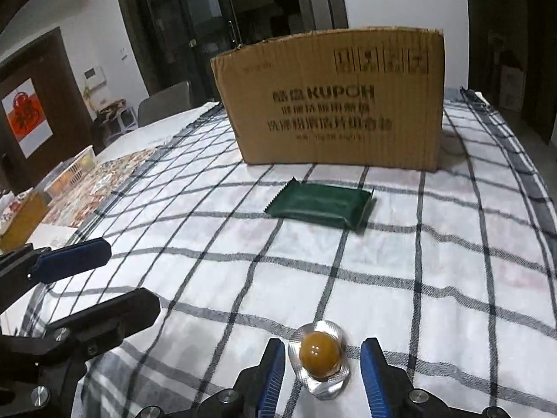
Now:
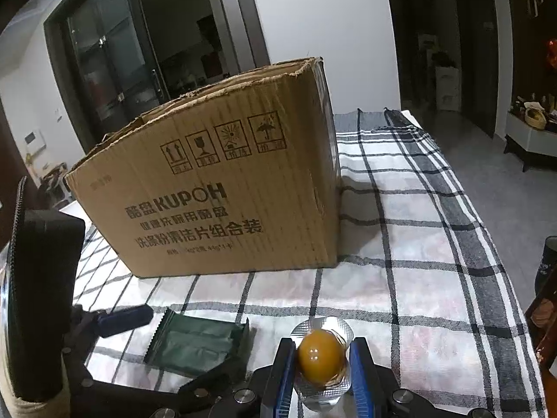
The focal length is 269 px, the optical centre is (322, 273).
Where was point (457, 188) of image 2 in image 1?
[520, 150]
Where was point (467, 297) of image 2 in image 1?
[528, 210]
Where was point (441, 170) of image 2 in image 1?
[508, 137]
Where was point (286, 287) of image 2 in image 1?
[398, 177]
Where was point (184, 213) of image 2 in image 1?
[332, 103]
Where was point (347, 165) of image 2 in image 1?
hidden
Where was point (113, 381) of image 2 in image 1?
[213, 238]
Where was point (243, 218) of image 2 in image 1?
[381, 116]
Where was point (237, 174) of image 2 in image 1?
[388, 83]
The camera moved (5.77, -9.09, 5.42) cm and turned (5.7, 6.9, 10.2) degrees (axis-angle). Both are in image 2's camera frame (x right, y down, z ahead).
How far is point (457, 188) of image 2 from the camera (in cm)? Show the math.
Match in image 1: (520, 150)
Lens distortion: too large to triangulate
Depth by eye ≈ 26.0 cm
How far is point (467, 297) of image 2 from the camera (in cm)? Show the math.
Match in image 1: (528, 210)
Lens distortion: too large to triangulate
Depth by eye ≈ 17.6 cm
